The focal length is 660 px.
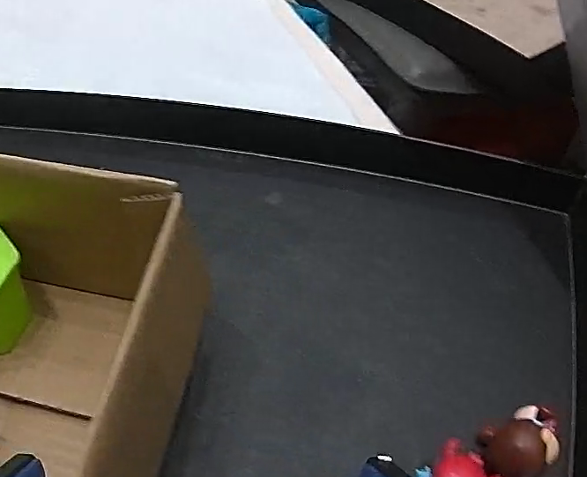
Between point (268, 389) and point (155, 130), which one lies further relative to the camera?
point (155, 130)

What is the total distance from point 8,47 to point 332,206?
1.060 ft

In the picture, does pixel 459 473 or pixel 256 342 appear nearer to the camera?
pixel 459 473

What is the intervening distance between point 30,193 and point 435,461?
0.787 ft

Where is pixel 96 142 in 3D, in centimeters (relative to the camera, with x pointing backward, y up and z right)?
(-43.1, 6.7, -13.2)

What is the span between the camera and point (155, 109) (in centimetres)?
41.1

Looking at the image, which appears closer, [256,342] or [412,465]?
[412,465]

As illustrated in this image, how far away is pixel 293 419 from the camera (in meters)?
0.325

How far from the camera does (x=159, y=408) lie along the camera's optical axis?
26.5cm

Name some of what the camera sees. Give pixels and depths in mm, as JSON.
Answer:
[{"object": "toy figures", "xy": [507, 455], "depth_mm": 292}, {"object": "black tray", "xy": [357, 292], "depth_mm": 371}]

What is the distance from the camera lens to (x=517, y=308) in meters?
0.372

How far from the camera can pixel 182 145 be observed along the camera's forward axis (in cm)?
42.9

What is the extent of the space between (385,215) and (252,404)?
0.482ft

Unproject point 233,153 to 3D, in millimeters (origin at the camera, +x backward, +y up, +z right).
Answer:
(-426, 55, -39)

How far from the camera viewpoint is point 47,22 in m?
0.538

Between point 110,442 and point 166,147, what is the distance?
0.251 meters

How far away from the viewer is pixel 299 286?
37.1 centimetres

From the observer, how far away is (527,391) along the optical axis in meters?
0.341
